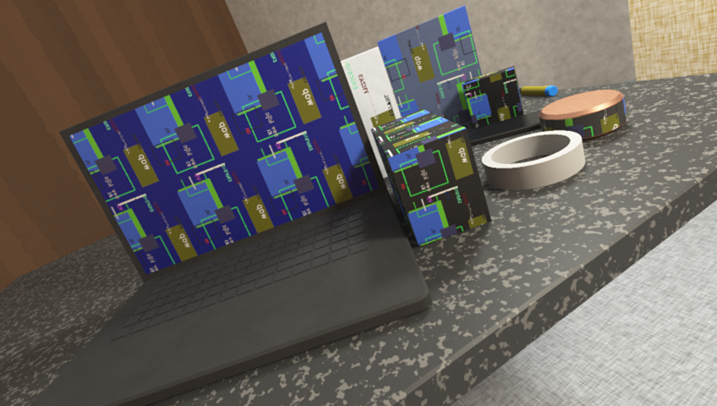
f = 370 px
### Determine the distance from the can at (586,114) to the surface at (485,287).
~26.0 cm

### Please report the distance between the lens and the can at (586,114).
~39.1 cm

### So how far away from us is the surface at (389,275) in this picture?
~28.2 cm

